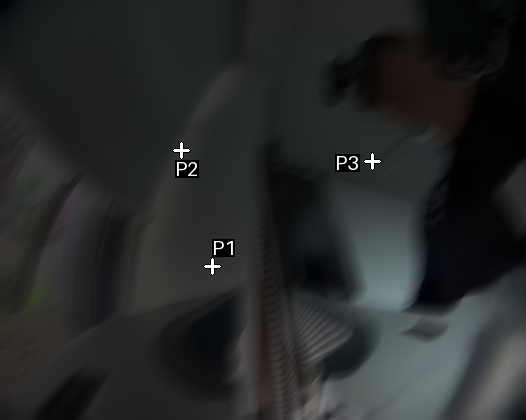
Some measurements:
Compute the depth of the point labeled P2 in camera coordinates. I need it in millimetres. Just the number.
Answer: 346
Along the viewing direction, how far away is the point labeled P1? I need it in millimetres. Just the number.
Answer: 243
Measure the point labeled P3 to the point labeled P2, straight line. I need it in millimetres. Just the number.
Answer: 2454
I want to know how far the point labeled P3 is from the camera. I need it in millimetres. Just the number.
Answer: 1847
